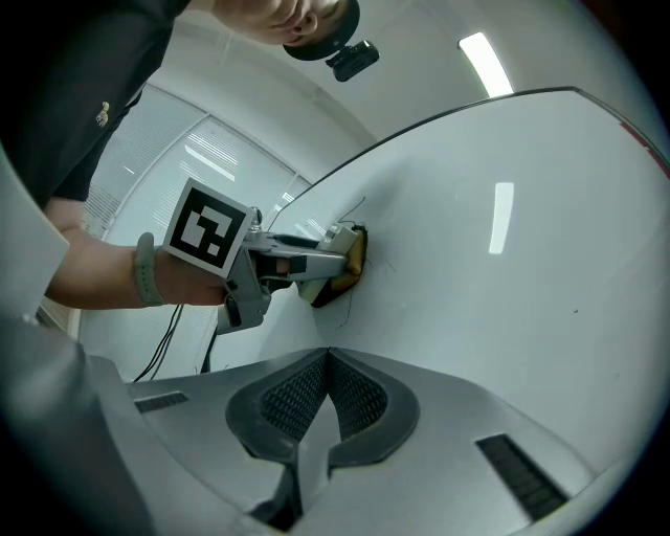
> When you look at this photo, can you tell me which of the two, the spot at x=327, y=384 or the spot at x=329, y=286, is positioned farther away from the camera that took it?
spot at x=329, y=286
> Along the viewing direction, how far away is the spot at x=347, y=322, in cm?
17
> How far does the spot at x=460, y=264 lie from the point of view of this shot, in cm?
11
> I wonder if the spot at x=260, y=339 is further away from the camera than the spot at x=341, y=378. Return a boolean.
True
